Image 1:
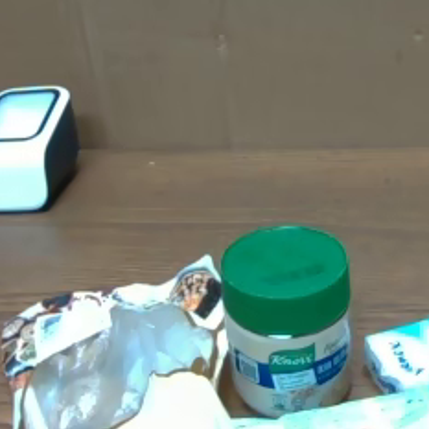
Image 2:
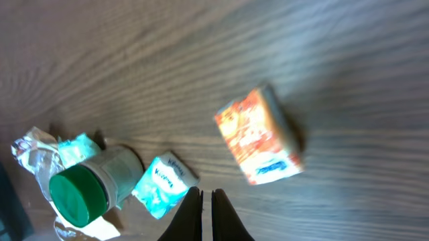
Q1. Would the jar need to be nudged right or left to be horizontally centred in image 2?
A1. Right.

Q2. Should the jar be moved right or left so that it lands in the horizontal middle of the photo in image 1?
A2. Left.

